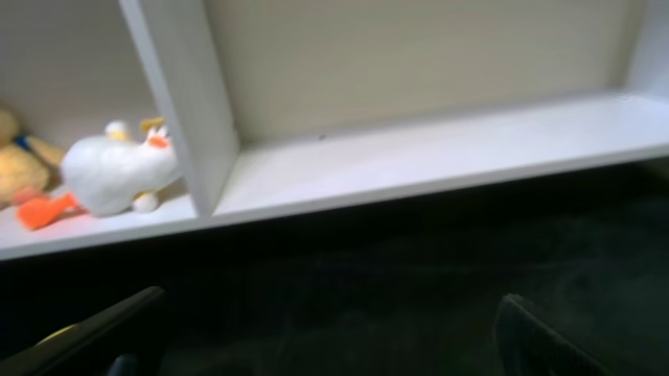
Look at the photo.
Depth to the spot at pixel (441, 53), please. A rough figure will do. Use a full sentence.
From the lens, the spot at pixel (441, 53) is about 46 cm away.

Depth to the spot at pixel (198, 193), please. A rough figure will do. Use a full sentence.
From the lens, the spot at pixel (198, 193) is about 31 cm away.

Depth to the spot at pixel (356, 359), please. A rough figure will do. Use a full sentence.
From the lens, the spot at pixel (356, 359) is about 26 cm away.

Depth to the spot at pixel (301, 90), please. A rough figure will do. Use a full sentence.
From the lens, the spot at pixel (301, 90) is about 46 cm away.

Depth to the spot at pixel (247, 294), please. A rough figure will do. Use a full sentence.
From the lens, the spot at pixel (247, 294) is about 34 cm away.

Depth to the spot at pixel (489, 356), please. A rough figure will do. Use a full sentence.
From the lens, the spot at pixel (489, 356) is about 25 cm away.

